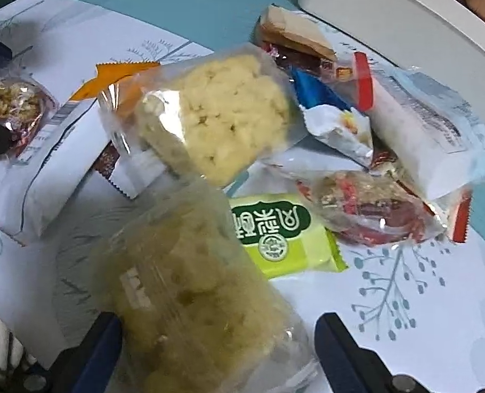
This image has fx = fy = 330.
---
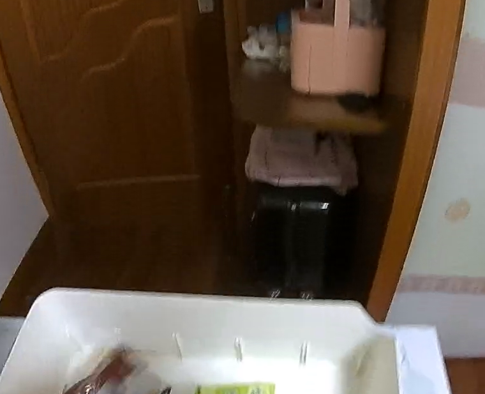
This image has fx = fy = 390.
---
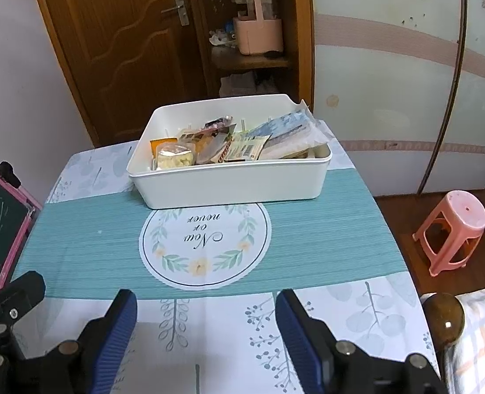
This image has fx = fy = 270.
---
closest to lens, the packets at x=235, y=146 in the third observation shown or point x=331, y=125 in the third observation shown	packets at x=235, y=146 in the third observation shown
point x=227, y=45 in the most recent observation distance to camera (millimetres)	1160
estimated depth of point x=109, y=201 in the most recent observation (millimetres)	468
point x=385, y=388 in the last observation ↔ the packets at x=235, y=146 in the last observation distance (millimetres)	418
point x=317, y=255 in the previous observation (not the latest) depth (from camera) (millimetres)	1072
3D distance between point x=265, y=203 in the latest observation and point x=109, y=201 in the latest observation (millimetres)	292
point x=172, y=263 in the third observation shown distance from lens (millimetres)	363
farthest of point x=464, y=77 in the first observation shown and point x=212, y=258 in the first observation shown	point x=464, y=77 in the first observation shown
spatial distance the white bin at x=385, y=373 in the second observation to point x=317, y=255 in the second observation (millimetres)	825
